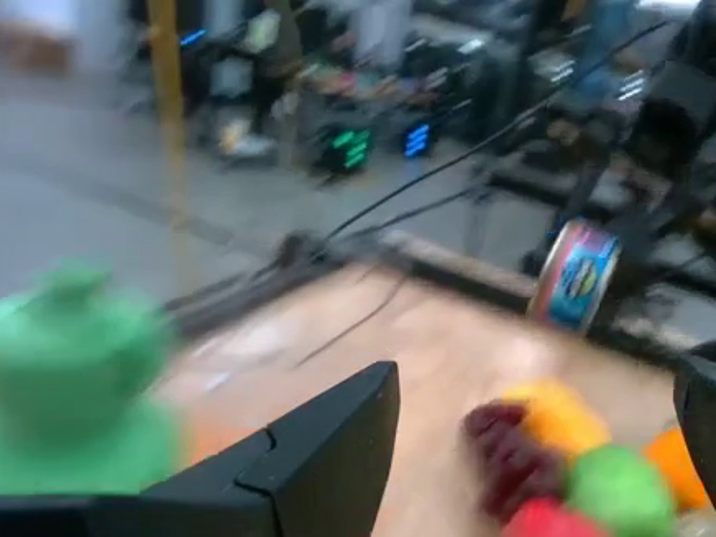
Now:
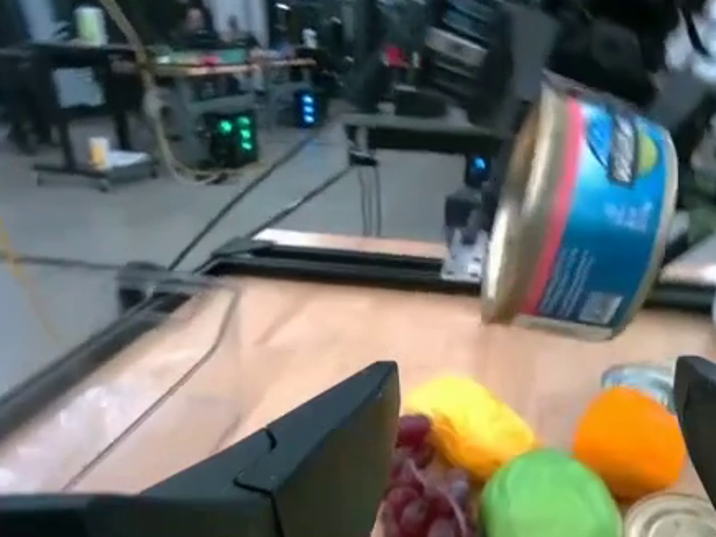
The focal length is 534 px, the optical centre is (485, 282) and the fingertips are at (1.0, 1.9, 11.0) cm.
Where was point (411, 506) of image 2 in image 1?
[514, 457]
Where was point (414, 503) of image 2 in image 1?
[518, 454]
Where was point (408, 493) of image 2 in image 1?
[511, 449]
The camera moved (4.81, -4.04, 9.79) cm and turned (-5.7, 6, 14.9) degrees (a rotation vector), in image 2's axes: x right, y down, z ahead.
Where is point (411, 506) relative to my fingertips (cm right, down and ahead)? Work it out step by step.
Same point in image 1: (514, 457)
Lens distortion: small
With the camera's turn undone = (514, 457) rotated by (5.7, -6, -14.9) degrees = (495, 394)
Parallax in y = 394 - 506 = -112 px
Pixels from centre = 394 - 282 = 112 px
Depth = (focal length * move down - pixels from centre * move ahead) / parallax = (534 * (-4.04) - 112 * 9.79) / (-112) = (-2157.36 - 1096.48) / (-112) = -3253.84 / (-112) = 29.1 cm
Right of the camera = (x - centre x) * depth / focal length = (411 - 485) * 29.1 / 534 = -4.0 cm
Down from the camera = (y - centre y) * depth / focal length = (506 - 282) * 29.1 / 534 = 12.2 cm
Offset = (right, down, depth) - fingertips = (-4.0, 12.2, 29.1) - (1.0, 1.9, 11.0) = (-5.0, 10.3, 18.1) cm
Between the fingers? no
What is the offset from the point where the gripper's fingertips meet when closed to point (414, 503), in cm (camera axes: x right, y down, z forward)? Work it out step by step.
Same point in image 1: (518, 454)
Lens distortion: small
With the camera's turn undone = (518, 454) rotated by (5.7, -6, -14.9) degrees = (498, 390)
Parallax in y = 390 - 503 = -113 px
Pixels from centre = 390 - 282 = 108 px
Depth = (focal length * move down - pixels from centre * move ahead) / parallax = (534 * (-4.04) - 108 * 9.79) / (-113) = (-2157.36 - 1057.32) / (-113) = -3214.68 / (-113) = 28.4 cm
Right of the camera = (x - centre x) * depth / focal length = (414 - 485) * 28.4 / 534 = -3.8 cm
Down from the camera = (y - centre y) * depth / focal length = (503 - 282) * 28.4 / 534 = 11.8 cm
Offset = (right, down, depth) - fingertips = (-3.8, 11.8, 28.4) - (1.0, 1.9, 11.0) = (-4.8, 9.9, 17.4) cm
Between the fingers? no
